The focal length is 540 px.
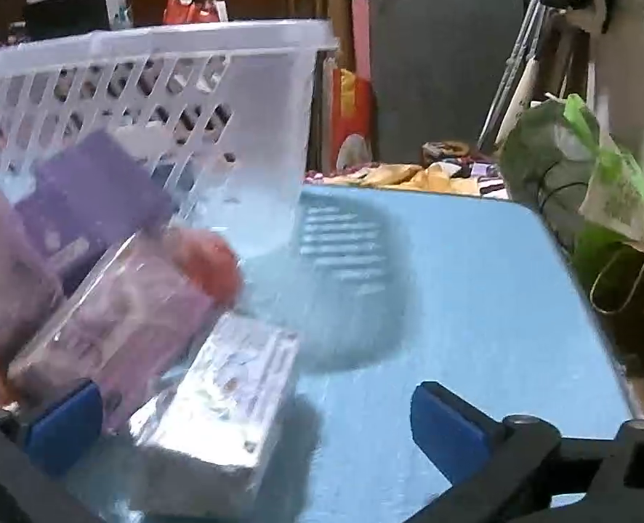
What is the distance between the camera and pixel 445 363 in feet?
0.709

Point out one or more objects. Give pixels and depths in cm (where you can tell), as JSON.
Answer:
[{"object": "pale wrapped pack", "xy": [221, 389], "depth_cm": 15.1}, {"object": "clear perforated plastic basket", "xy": [147, 98]}, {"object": "blue table", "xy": [445, 295], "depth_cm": 27.1}, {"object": "green bag", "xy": [577, 178]}]

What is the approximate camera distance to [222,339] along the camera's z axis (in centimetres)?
17.7

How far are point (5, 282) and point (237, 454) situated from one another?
0.100m

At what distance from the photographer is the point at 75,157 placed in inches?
8.50

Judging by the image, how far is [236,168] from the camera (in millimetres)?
282

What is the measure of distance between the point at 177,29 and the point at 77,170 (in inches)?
3.33

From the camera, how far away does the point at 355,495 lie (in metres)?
0.153

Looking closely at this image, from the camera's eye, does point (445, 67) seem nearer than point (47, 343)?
No

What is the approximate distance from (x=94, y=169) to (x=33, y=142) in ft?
0.284

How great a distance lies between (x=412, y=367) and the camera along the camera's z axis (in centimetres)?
21.4

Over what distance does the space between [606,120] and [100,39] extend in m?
1.310

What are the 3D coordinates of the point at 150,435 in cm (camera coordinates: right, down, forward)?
(-4.4, 4.5, 13.0)

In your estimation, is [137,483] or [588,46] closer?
[137,483]

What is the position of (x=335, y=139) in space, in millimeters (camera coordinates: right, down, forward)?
(69, -579, 2526)

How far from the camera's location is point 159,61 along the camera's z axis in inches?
9.57

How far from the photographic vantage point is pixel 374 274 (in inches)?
11.39

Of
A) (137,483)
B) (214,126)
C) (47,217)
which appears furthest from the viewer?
(214,126)
